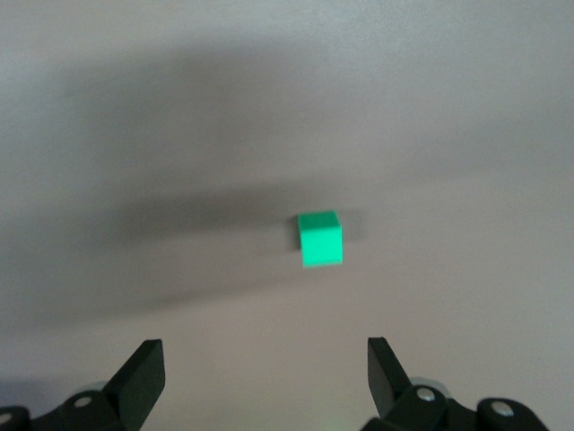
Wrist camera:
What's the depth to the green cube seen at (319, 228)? about 0.303 m
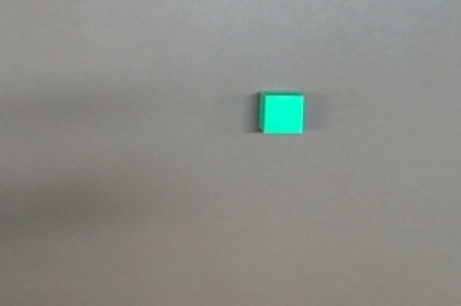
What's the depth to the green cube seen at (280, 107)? about 0.578 m
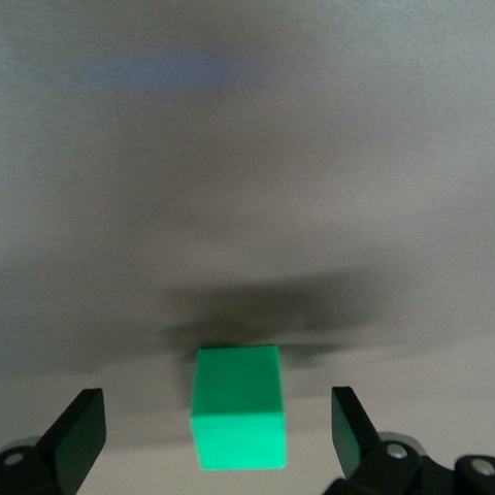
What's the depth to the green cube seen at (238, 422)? about 0.151 m
